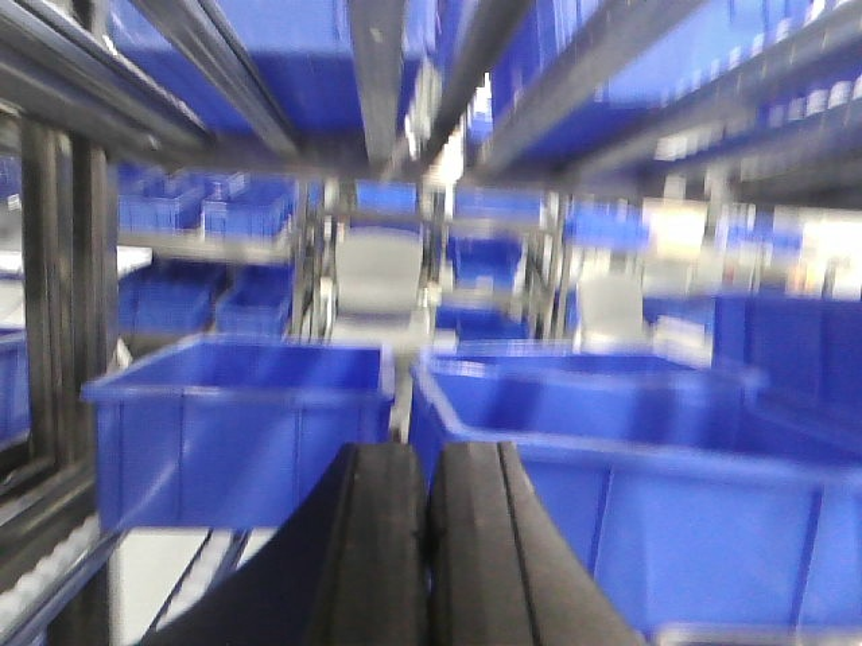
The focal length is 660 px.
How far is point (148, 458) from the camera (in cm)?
76.5
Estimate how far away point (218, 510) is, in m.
0.782
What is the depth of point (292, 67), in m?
0.714
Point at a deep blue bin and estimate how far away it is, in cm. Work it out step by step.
Location: (222, 429)
Edge pixels: (99, 433), (387, 431)
Size in the image = sqrt((387 - 99)^2 + (433 - 431)^2) = 288 px
Real size ≈ 32.7 cm
Depth = focal length * real size / size in the image = 660 * 32.7 / 288 = 74.9 cm
